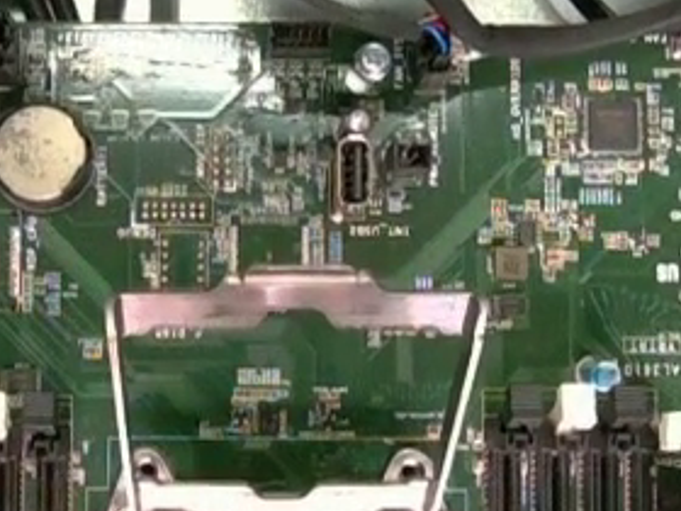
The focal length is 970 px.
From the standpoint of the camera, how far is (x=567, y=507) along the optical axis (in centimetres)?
20.2

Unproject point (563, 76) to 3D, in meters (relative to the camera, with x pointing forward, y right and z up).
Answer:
(0.218, 0.047, 0.038)

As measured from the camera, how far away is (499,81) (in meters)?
0.216

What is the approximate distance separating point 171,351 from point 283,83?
6.2 centimetres

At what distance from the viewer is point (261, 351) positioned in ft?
0.664

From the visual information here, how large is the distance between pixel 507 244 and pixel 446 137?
1.04 inches

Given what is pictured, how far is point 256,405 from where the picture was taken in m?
0.201

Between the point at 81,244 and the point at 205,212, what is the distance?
0.027 meters

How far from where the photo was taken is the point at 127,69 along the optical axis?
207mm

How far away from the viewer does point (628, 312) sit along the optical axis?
0.698 feet

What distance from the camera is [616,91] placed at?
21.9 cm

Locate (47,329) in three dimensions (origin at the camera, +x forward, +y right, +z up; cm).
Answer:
(19.8, -6.2, -1.6)

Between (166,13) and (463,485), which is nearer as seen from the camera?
(463,485)

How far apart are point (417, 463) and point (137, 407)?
60 mm

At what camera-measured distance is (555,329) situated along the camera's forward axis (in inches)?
8.29

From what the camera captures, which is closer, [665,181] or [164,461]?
[164,461]

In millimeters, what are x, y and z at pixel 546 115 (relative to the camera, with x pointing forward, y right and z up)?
(217, 43, 30)

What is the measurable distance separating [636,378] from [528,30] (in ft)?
0.250

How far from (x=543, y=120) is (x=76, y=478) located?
12.5 centimetres

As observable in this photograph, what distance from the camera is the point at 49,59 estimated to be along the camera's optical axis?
0.205 m
